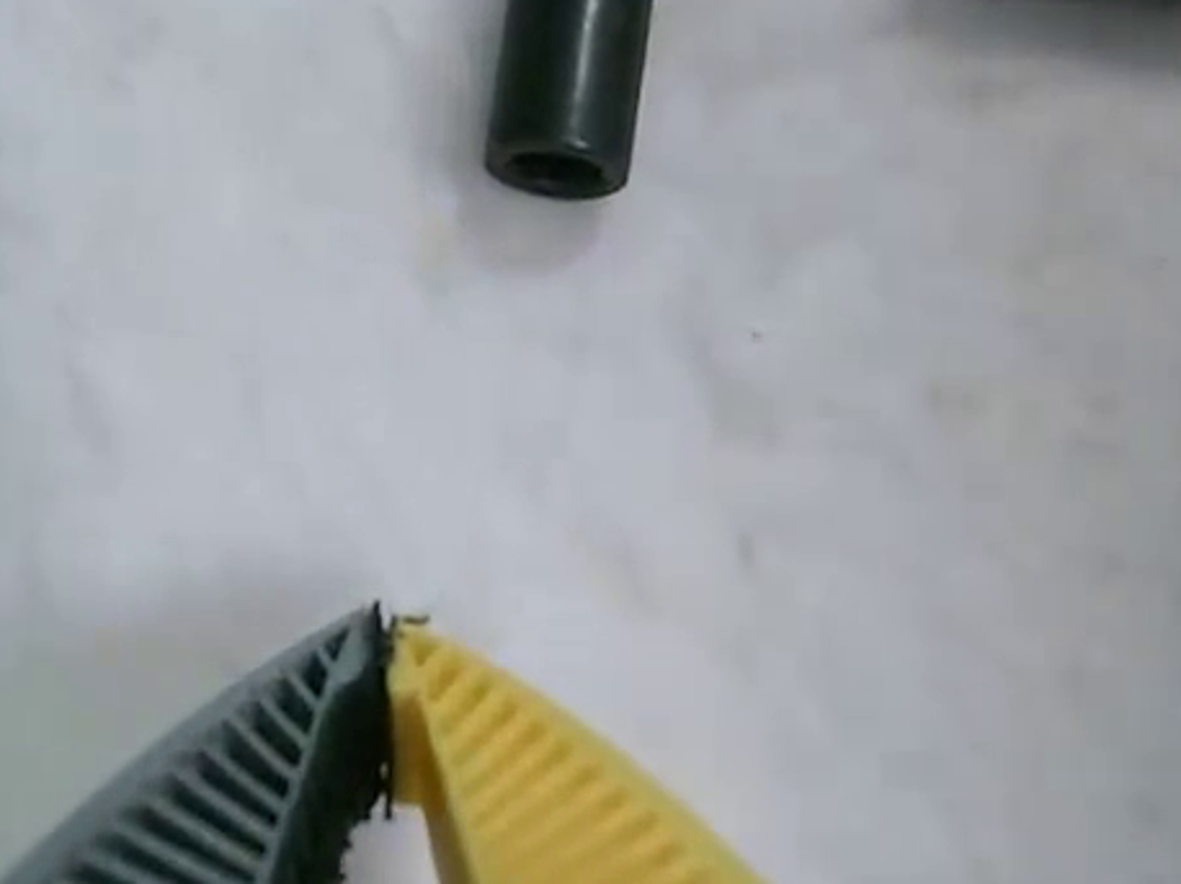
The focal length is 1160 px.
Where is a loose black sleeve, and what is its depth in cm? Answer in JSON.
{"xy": [573, 29], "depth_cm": 13.5}
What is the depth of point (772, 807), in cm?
13.5
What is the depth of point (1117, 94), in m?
0.140
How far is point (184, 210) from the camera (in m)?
0.154
